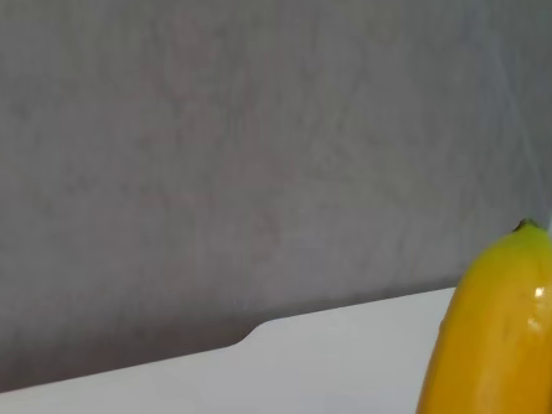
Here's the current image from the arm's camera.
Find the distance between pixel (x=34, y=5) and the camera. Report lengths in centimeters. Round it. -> 42 cm
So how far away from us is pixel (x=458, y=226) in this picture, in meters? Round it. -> 0.72 m
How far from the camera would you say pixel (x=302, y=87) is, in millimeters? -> 551 mm
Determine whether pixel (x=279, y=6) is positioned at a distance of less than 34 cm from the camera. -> no
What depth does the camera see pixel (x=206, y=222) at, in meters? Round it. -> 0.55 m
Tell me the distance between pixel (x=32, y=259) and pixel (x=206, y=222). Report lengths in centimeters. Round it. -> 12 cm
